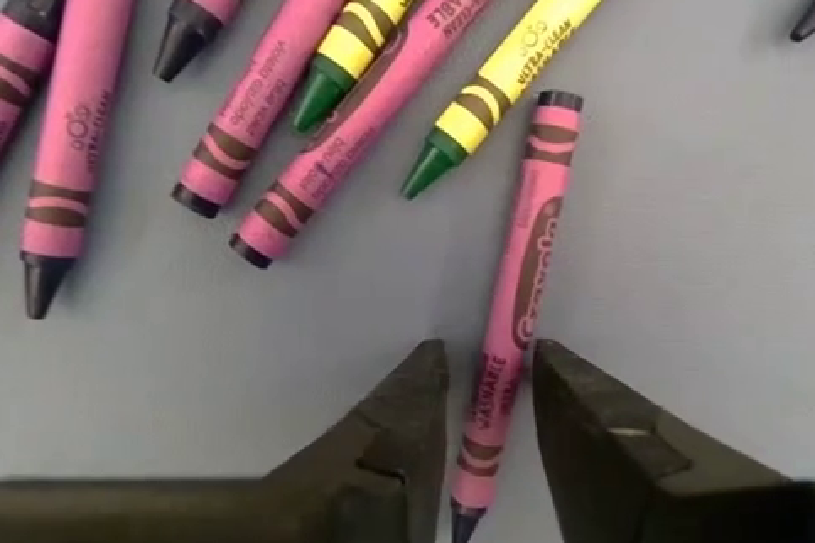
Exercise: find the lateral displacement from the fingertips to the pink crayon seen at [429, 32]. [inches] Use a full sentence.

The sideways correction needed to align the end effector with the pink crayon seen at [429, 32] is 0.5 in left.

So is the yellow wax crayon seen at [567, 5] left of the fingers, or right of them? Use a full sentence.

Aligning the TCP with the yellow wax crayon seen at [567, 5] requires a shift to the right.

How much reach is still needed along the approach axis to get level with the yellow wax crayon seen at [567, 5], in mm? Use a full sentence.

Along where the gripper points, the separation between its tips and the yellow wax crayon seen at [567, 5] is 9 mm.

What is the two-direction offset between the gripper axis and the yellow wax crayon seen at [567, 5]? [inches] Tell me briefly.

Move 0.5 in right and 2.6 in up.

